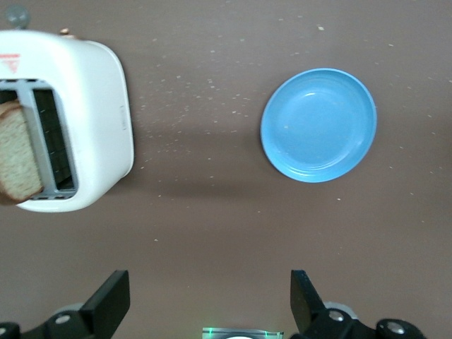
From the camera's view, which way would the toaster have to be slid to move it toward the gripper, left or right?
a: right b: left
a
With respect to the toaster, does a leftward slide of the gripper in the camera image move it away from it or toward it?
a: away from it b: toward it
b
